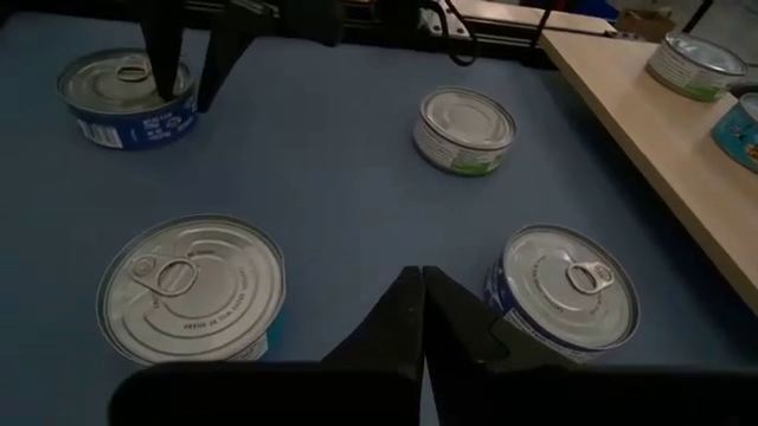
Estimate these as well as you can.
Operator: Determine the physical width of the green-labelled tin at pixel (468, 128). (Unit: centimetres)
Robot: The real width of the green-labelled tin at pixel (468, 128) is roughly 7.8 centimetres.
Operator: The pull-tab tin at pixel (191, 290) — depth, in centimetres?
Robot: The pull-tab tin at pixel (191, 290) sits 18.8 centimetres from the camera.
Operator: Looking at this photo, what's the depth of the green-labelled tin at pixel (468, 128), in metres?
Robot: In camera coordinates, the green-labelled tin at pixel (468, 128) has a depth of 0.315 metres.
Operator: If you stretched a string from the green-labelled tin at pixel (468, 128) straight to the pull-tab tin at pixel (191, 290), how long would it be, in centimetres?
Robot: Straight-line distance, the green-labelled tin at pixel (468, 128) to the pull-tab tin at pixel (191, 290): 23.5 centimetres.
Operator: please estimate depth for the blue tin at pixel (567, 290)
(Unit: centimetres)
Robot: The depth of the blue tin at pixel (567, 290) is 23.0 centimetres.
